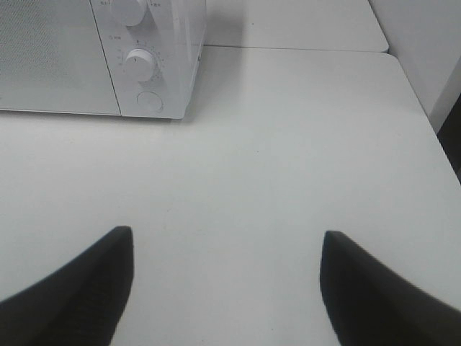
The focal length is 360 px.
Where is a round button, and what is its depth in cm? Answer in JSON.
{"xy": [149, 100], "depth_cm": 50.5}
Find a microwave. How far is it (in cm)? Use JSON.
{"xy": [122, 58], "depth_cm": 45.8}
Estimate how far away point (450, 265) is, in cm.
38.1
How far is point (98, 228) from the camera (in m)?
0.41
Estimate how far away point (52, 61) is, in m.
0.47
